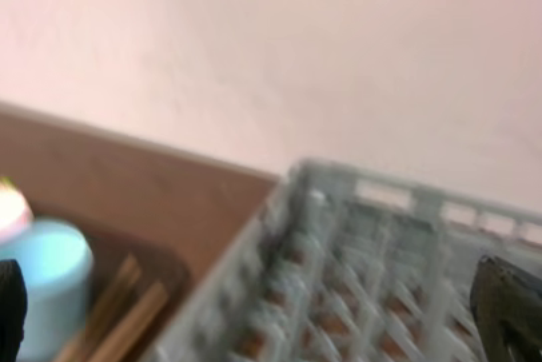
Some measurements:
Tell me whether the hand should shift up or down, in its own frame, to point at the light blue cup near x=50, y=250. down
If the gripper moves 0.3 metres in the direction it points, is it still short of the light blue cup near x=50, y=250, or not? no
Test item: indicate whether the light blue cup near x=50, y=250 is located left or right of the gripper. left
